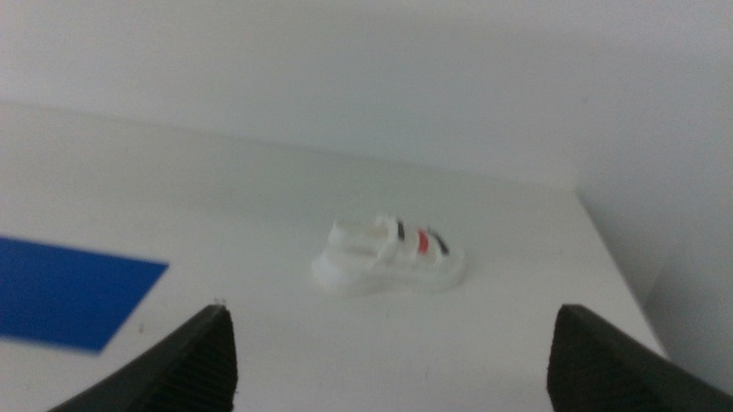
1. Point (487, 115) is how far from the camera, in mm? Roughly is fine. Number only.
620
2. I'd like the distance from the camera to point (227, 237). I need it in mm. Roughly is fine. Number only.
452
3. camera to the mat seen at (69, 291) distance pls
I need it in mm. Roughly is fine. Number only.
368
4. Give an estimate of the distance between point (227, 237) and point (656, 80). I need it in mm. Roughly is fine. Number only.
496
5. Does point (643, 85) lie farther from the camera than the shoe seen at (386, 258)? (yes/no)
yes
6. Determine whether point (545, 26) is positioned at a distance of less than 1000 mm from the camera. (yes/no)
yes
7. Where along the depth axis is point (155, 107), counting from the camera, in mm? Roughly is fine. Number only.
645
8. Compute the depth of point (656, 80) in camera coordinates. I need it in mm. Roughly is fine. Number only.
585
